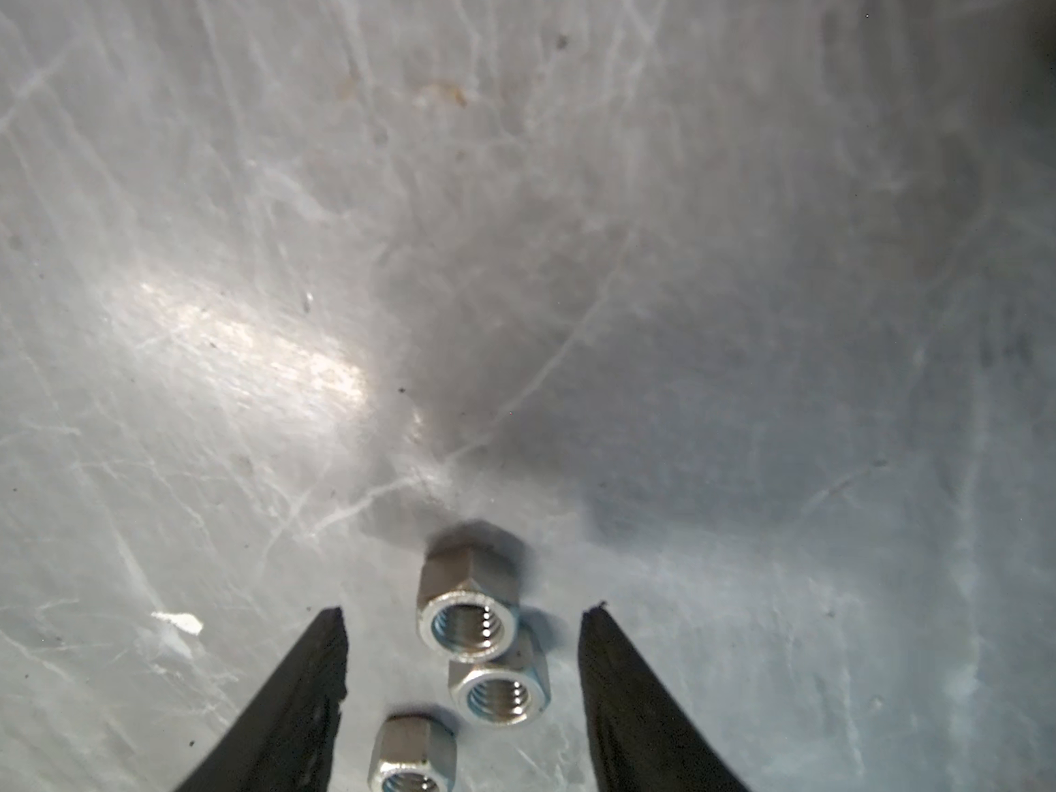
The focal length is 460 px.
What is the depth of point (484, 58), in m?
0.073
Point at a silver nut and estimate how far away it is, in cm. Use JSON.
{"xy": [415, 756], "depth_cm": 13.2}
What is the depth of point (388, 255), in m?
0.086
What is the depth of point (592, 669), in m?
0.088
